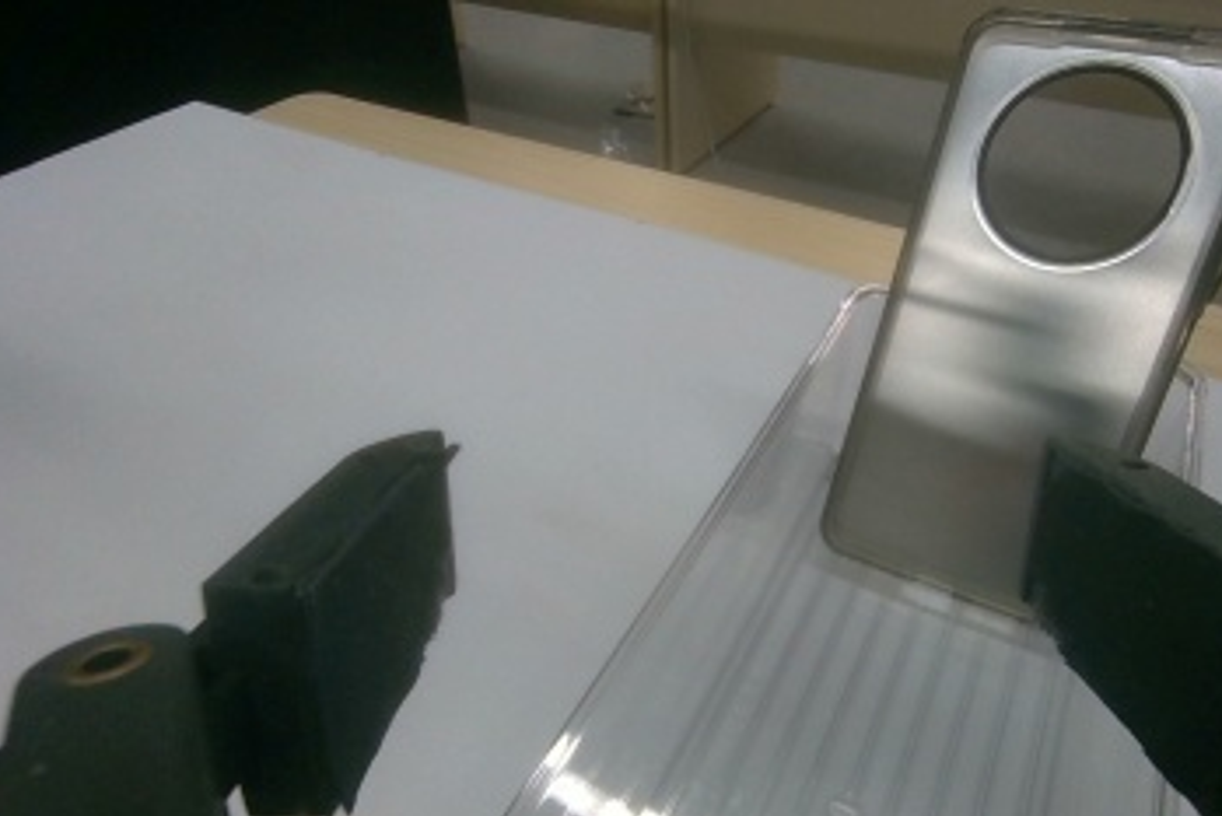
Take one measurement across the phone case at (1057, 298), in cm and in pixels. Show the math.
True size: about 8.0 cm
Opposite edges: (903, 245), (1185, 342)
Size in the image = sqrt((1185 - 903)^2 + (342 - 245)^2) = 298 px
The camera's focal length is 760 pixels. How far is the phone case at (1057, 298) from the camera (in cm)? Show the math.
Distance from the camera = focal length * true size / size in the image = 760 * 8.0 / 298 = 20.4 cm
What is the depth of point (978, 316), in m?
0.22
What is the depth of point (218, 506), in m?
0.28
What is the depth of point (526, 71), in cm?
245.9
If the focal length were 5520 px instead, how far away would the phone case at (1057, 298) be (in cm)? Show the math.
Distance from the camera = focal length * true size / size in the image = 5520 * 8.0 / 298 = 148.2 cm
